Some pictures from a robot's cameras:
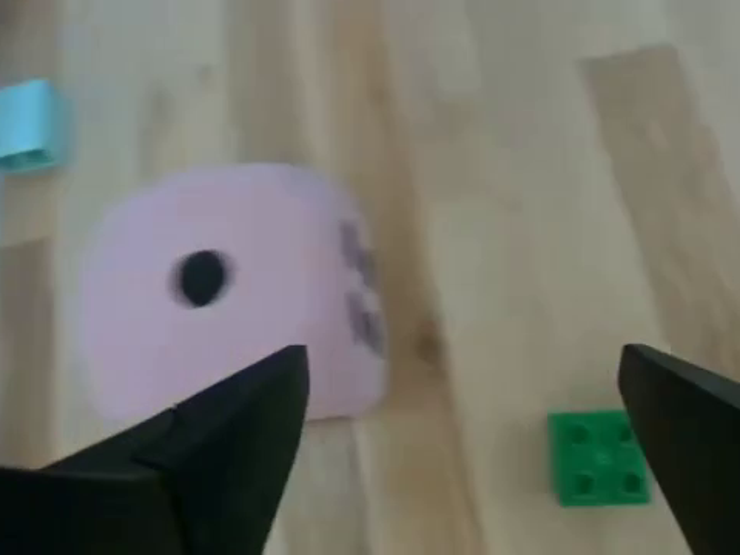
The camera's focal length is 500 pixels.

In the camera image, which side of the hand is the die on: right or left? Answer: left
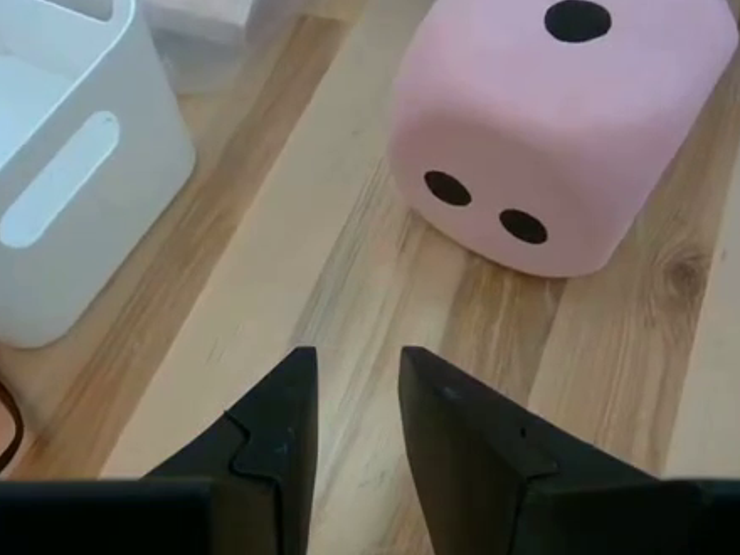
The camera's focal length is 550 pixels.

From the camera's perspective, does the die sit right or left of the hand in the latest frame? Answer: right
